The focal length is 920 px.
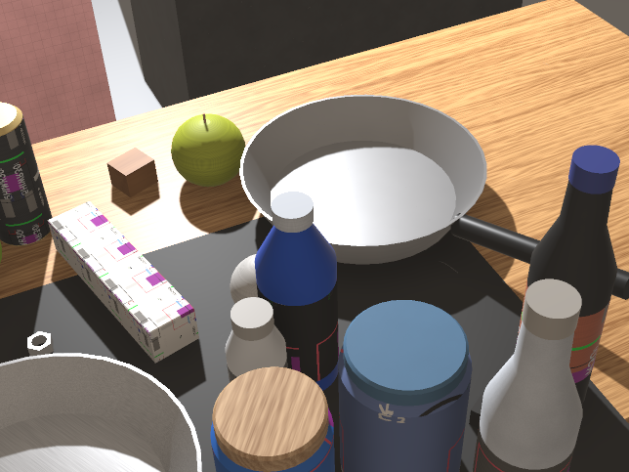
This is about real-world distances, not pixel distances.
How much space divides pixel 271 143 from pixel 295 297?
31.6 cm

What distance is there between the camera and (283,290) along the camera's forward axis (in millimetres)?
665

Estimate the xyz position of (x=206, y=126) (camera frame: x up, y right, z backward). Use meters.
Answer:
(0.108, -0.106, -0.908)

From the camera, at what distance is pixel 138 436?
0.715 m

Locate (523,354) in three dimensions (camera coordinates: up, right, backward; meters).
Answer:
(-0.066, 0.117, -0.517)

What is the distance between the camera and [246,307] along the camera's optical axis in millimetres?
654

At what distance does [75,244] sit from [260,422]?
336mm

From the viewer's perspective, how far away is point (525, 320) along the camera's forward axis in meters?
0.502

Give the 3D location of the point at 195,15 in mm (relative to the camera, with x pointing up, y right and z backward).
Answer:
(423, -227, -1768)

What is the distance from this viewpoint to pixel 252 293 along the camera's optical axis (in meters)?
0.770

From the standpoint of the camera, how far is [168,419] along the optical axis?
692mm

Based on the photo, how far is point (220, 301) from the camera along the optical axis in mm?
825

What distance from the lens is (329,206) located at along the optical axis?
912mm

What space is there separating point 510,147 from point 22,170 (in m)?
0.496

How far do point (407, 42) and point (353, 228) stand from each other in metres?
0.363

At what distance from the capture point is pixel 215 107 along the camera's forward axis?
3.465 ft

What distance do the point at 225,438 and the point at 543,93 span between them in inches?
25.85
